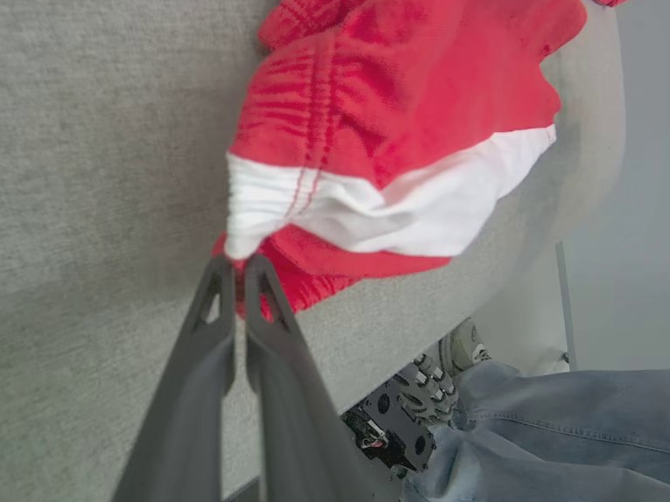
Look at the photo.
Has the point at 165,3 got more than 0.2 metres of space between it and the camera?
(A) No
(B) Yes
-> (A) No
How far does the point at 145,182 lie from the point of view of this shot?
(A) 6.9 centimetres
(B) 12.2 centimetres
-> (B) 12.2 centimetres
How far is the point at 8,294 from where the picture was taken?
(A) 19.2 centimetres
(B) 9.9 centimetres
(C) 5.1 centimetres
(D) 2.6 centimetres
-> (B) 9.9 centimetres
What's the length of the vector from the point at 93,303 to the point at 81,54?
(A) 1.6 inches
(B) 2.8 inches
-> (B) 2.8 inches
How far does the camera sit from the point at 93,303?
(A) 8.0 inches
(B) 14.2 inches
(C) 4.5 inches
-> (C) 4.5 inches
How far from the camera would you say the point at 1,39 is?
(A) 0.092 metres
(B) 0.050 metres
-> (A) 0.092 metres
